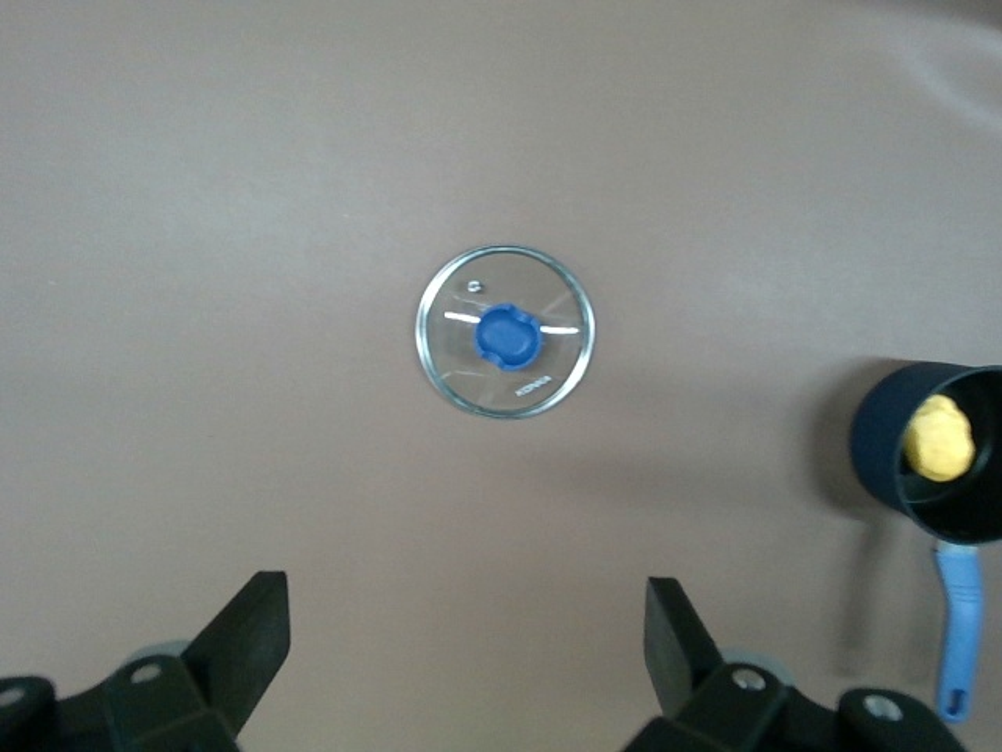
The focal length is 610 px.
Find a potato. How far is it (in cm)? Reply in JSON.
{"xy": [935, 436], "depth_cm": 58.4}
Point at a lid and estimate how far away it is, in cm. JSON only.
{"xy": [506, 331], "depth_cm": 54.0}
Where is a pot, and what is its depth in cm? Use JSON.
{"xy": [879, 453], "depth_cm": 57.6}
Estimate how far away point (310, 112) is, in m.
0.566
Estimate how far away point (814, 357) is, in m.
0.617
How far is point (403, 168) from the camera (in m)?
0.576
